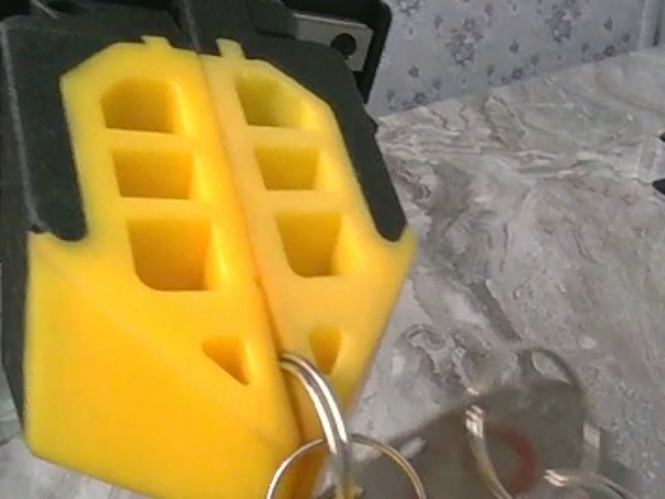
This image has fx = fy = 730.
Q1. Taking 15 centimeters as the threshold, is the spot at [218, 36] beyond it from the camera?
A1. No.

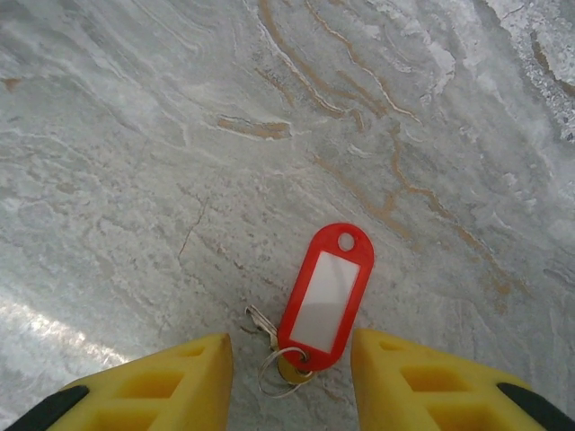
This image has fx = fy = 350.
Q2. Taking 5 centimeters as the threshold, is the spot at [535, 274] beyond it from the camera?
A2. Yes.

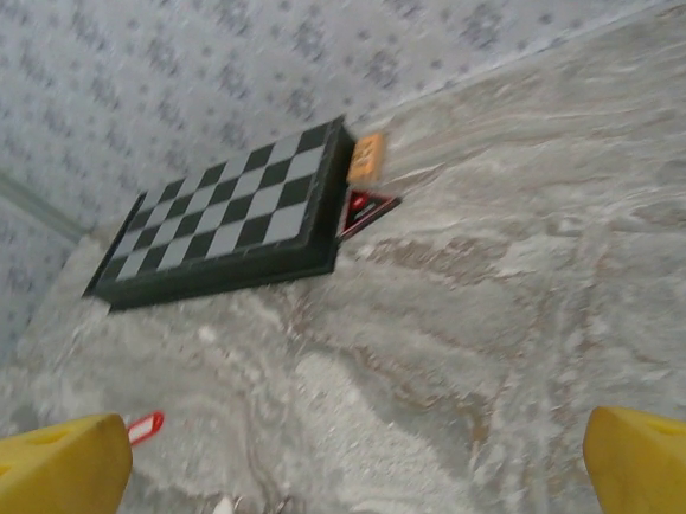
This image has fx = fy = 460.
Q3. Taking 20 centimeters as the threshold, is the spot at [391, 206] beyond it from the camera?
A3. Yes.

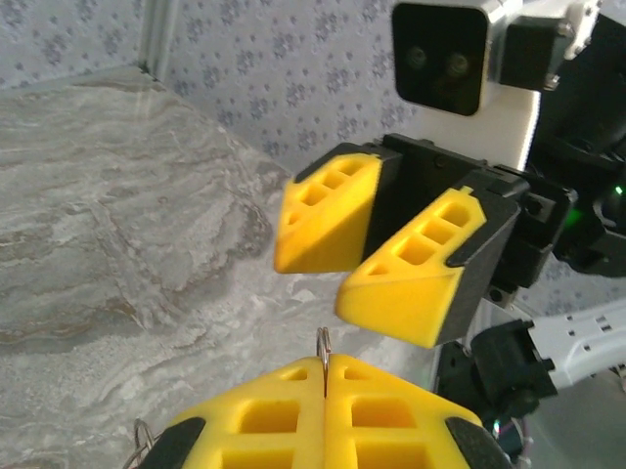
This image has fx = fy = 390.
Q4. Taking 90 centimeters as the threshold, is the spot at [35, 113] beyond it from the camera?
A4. No.

